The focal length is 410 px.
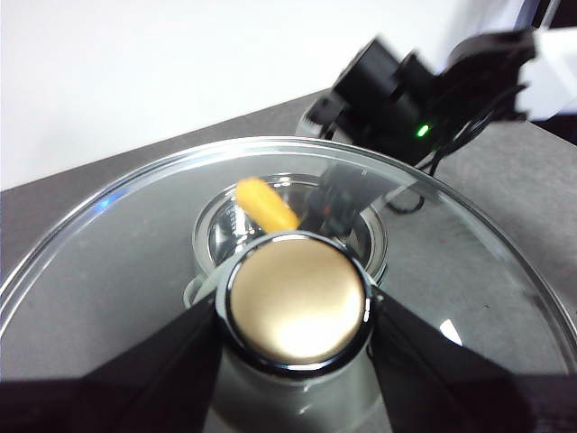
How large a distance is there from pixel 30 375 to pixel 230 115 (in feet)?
2.05

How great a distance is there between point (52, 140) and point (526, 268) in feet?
2.53

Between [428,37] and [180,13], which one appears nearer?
[180,13]

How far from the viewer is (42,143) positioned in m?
0.71

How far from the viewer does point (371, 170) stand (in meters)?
0.23

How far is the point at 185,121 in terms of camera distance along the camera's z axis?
860 millimetres

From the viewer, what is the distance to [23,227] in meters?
0.66

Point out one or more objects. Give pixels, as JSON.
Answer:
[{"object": "round glass lid", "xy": [127, 261]}]

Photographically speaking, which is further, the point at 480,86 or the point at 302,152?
the point at 480,86

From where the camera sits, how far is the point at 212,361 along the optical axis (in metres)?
0.11

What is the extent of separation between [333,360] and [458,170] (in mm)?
791

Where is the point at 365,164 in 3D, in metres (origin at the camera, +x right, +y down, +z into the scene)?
(0.040, -0.030, 0.233)

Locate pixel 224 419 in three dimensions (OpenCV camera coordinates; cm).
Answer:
(-2.0, 5.8, 11.8)

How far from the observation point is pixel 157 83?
77.2cm

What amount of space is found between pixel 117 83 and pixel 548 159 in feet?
2.80

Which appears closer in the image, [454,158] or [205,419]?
[205,419]

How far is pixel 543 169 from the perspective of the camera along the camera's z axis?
82.6cm

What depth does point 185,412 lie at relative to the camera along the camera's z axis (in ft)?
0.31
